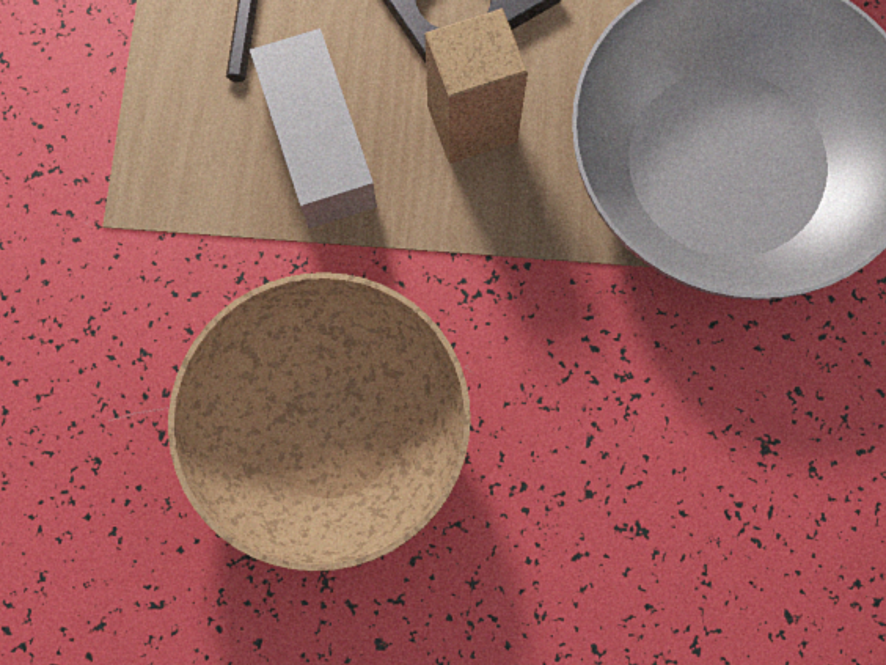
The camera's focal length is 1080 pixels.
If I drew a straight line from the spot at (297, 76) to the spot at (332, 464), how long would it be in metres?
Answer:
about 0.170 meters
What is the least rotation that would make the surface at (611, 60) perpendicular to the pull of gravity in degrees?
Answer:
about 57°
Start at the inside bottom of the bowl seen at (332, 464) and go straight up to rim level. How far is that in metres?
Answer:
about 0.045 meters
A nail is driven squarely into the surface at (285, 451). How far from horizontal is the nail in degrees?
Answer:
about 90°
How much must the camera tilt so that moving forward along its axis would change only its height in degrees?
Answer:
about 15°
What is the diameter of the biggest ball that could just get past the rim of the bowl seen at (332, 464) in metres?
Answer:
about 0.113 meters
